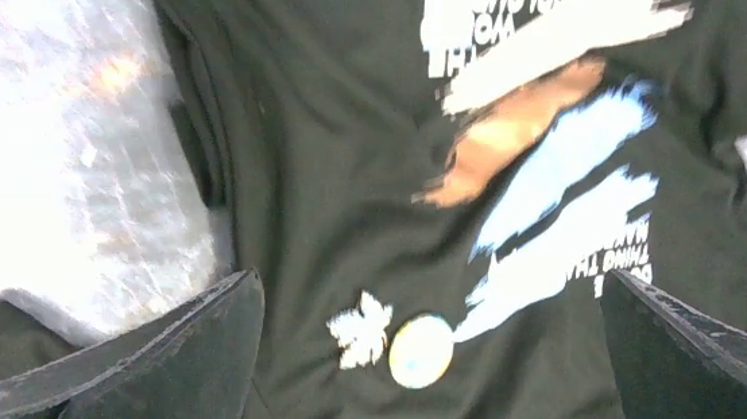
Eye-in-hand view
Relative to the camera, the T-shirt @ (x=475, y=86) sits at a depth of three hundred forty-three millimetres.
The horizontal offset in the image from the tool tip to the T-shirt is twenty-four millimetres to the right.
